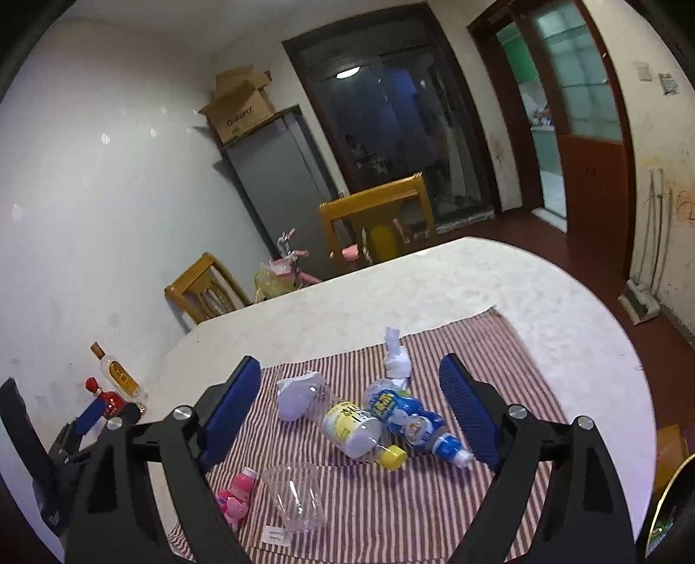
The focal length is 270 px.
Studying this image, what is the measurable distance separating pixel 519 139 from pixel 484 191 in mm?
739

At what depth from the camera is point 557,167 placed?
8.627 feet

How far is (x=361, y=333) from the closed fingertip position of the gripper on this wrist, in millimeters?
411

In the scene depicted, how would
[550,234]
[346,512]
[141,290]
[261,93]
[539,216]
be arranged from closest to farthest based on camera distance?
1. [346,512]
2. [141,290]
3. [261,93]
4. [550,234]
5. [539,216]

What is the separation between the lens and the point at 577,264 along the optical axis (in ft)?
4.555

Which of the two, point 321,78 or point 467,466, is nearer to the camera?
point 467,466

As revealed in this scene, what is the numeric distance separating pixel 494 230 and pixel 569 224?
0.791 m

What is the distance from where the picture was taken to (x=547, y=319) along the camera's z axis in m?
0.361

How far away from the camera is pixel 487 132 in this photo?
2.043m

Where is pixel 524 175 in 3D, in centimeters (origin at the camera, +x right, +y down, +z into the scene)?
(180.9, -116.1, 217.2)

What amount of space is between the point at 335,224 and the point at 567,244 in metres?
1.934

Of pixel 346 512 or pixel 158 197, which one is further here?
pixel 158 197

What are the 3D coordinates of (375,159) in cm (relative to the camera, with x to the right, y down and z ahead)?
(23.3, -125.5, 242.1)

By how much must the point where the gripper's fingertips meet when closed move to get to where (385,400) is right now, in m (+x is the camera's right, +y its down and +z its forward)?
(0.043, 0.109, 0.185)

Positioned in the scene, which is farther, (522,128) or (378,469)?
(522,128)

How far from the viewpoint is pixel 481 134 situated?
6.781ft

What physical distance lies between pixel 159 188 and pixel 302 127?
41.55 inches

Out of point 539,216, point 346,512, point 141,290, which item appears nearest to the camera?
point 346,512

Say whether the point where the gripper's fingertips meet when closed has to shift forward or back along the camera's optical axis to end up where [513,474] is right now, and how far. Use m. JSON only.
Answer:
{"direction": "back", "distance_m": 0.082}

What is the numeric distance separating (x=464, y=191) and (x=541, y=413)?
2.858 meters

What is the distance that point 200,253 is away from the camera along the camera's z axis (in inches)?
49.42

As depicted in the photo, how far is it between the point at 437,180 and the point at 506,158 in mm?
811

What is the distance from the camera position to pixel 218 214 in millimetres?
1489

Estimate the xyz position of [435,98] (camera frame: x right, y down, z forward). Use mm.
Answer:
(846, -1887, 2082)

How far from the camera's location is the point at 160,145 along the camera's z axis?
1.028m

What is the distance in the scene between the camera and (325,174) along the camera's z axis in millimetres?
1798

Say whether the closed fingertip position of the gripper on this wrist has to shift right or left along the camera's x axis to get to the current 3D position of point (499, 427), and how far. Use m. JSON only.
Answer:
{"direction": "right", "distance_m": 0.046}
